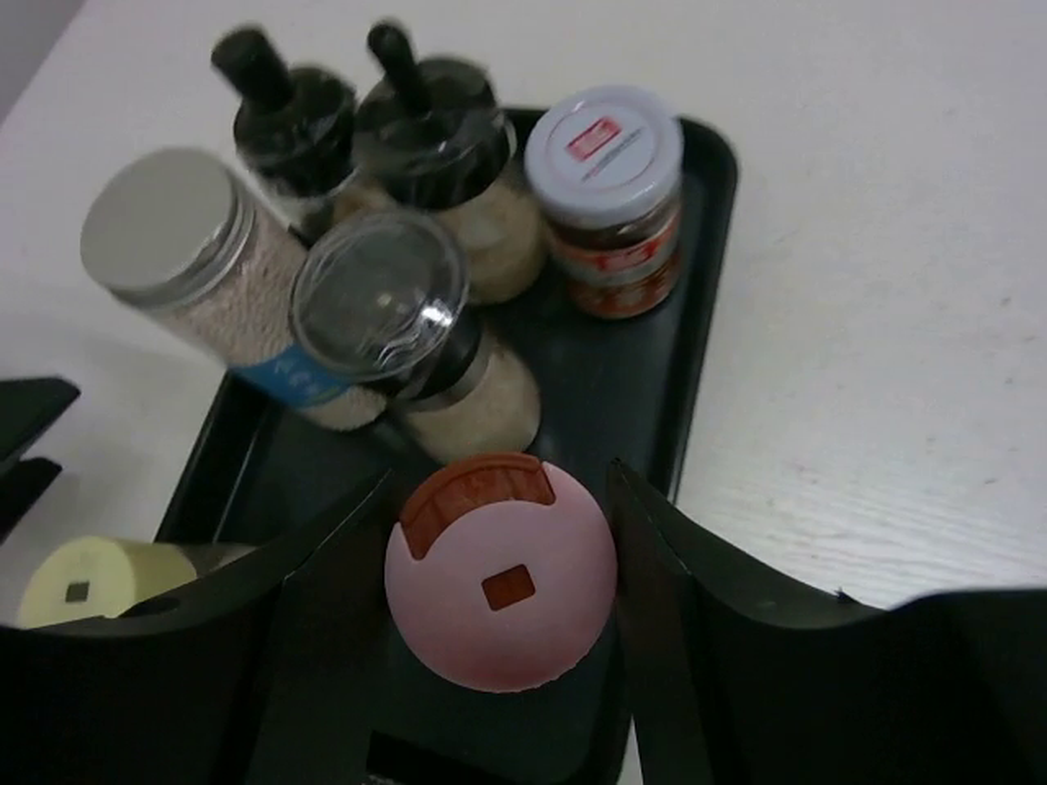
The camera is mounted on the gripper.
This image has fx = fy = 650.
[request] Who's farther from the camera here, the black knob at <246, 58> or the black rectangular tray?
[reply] the black rectangular tray
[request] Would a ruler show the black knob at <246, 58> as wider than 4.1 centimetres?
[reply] no
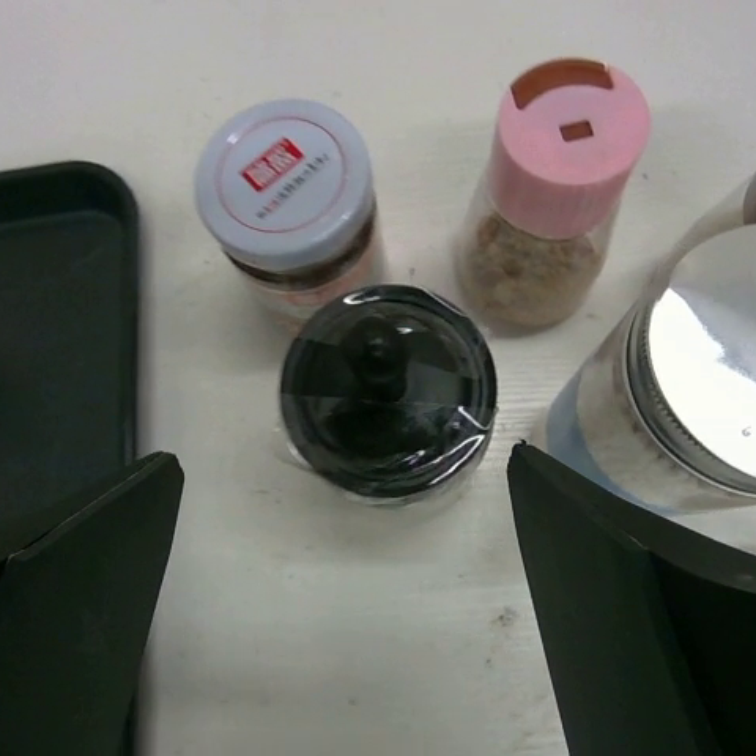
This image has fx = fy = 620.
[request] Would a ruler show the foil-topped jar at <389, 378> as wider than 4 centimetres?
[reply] yes
